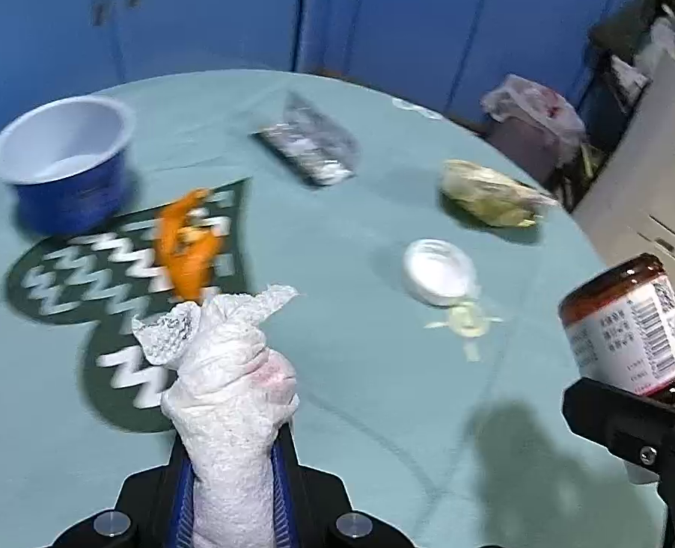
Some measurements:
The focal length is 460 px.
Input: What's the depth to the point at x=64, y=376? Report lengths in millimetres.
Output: 184 mm.
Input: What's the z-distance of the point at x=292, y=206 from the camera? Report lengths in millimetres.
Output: 281 mm.
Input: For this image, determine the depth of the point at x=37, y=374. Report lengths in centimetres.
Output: 18.1 cm.
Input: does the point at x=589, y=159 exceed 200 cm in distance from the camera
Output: No.
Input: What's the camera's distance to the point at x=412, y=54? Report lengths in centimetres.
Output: 142.1 cm.
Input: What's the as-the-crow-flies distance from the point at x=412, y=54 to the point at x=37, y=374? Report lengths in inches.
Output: 60.0 in.
